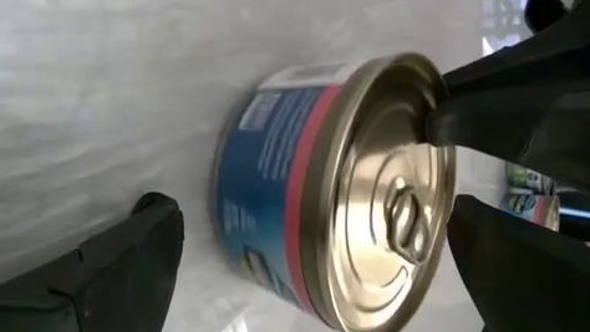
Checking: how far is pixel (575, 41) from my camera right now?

5.7 inches

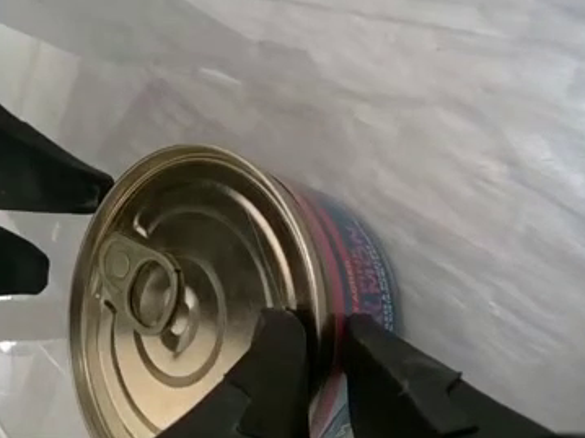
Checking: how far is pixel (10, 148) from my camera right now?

6.8 inches

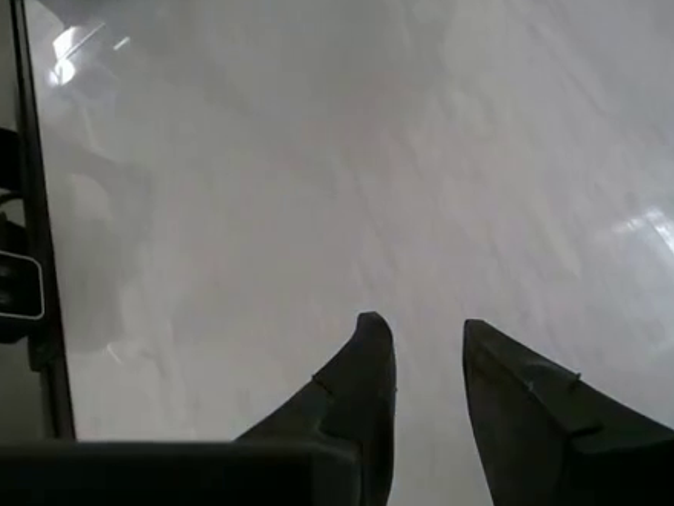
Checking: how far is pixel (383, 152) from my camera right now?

9.8 inches

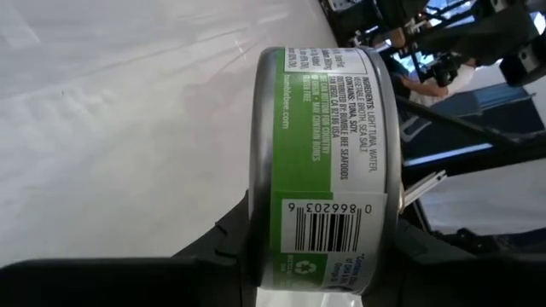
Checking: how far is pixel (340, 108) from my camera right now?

2.8 inches

